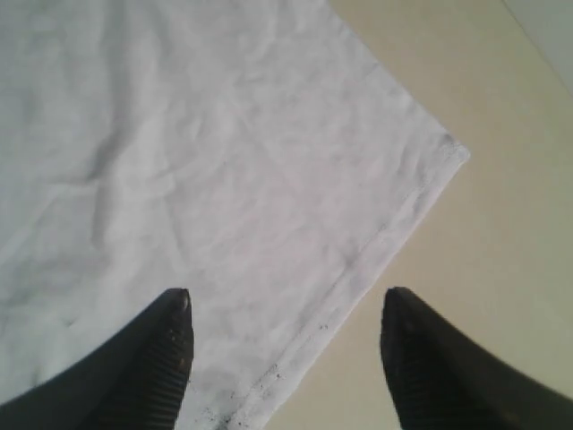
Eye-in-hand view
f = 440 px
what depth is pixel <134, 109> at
~10.8 in.

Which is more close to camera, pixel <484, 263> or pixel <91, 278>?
Pixel <91, 278>.

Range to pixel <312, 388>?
~11.2 in.

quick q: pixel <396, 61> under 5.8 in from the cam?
No.

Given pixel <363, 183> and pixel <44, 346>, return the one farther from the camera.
Pixel <363, 183>.

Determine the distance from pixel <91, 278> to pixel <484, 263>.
~11.2 in.

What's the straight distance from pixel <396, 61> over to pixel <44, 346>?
~12.3 in.

